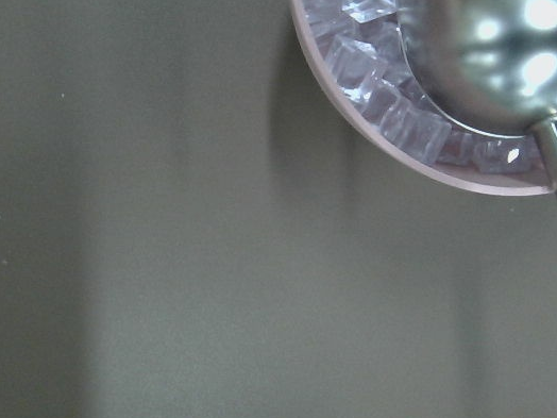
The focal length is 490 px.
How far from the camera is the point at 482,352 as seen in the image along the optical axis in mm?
322

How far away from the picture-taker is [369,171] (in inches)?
11.76

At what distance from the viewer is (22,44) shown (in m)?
0.26

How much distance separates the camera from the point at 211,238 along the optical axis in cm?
28.8

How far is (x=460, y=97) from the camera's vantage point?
21.2 cm

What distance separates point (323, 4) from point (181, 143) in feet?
0.36

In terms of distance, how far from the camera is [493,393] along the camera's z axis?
1.069 ft

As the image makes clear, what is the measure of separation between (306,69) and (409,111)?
3.30 inches

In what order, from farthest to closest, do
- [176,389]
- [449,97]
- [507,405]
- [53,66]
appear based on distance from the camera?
[507,405], [176,389], [53,66], [449,97]

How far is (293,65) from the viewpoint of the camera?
285 mm

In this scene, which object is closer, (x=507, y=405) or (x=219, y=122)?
(x=219, y=122)

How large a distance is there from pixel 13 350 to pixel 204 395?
0.366 ft

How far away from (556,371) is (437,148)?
202 mm

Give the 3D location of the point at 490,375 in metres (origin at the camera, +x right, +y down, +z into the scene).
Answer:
(0.137, 0.108, 0.324)

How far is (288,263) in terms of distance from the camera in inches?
11.67

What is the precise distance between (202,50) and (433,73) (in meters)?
0.13

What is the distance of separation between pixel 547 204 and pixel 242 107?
0.672 feet

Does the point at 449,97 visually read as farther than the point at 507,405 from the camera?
No

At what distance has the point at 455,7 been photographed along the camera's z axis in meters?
0.21

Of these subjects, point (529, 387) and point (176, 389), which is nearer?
point (176, 389)

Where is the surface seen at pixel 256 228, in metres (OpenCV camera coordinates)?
(-0.013, 0.011, 0.291)

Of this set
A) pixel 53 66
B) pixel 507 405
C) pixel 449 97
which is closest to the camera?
pixel 449 97

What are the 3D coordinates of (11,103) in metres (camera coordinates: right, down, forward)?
(-0.146, -0.057, 0.264)
